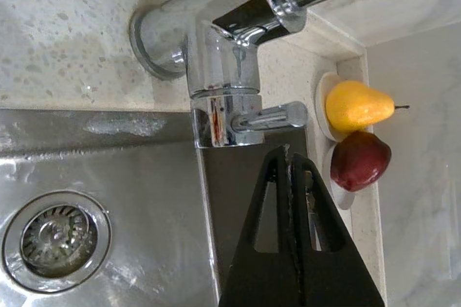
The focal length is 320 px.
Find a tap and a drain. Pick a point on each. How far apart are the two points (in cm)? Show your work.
Tap: pixel (214, 32), depth ~ 20.7 cm
Drain: pixel (56, 238), depth ~ 38.5 cm
Gap across the image ~ 27.9 cm
Depth gap = 38.5 - 20.7 = 17.8 cm
Distance = sqrt(gap across the image**2 + depth gap**2) = sqrt(27.9**2 + 17.8**2) = 33.1 cm
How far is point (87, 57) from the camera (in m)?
0.204
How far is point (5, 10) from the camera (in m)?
0.169
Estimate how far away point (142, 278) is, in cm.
47.8
